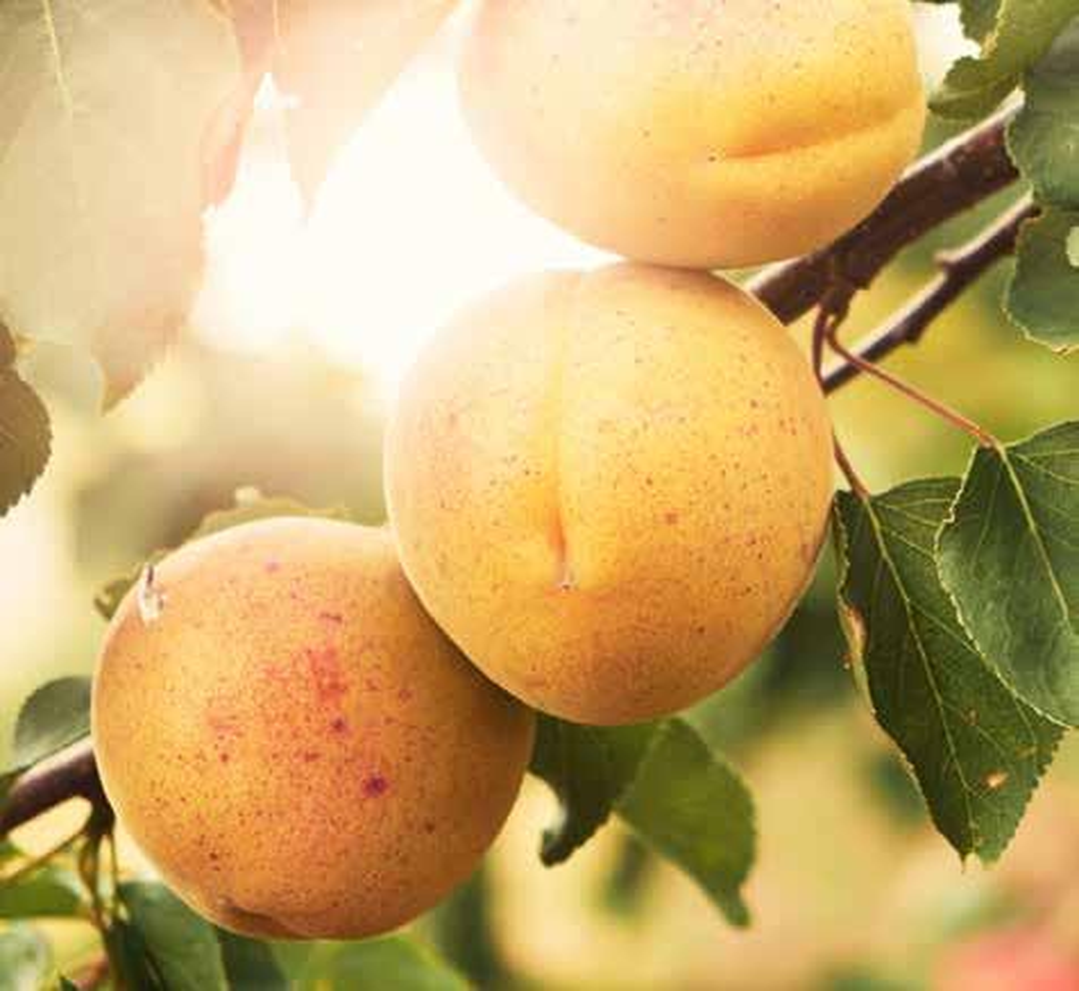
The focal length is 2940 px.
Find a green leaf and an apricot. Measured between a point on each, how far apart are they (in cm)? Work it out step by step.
Green leaf: at (937, 670), depth: about 33.3 cm
Apricot: at (613, 488), depth: about 30.6 cm
Gap in the image plane: about 4.3 cm
Depth gap = 33.3 - 30.6 = 2.7 cm
Total distance = sqrt(gap in the image plane^2 + depth gap^2) = sqrt(4.3^2 + 2.7^2) = 5.1 cm
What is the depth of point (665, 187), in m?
0.309
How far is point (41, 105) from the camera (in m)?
0.295
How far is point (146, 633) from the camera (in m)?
0.336
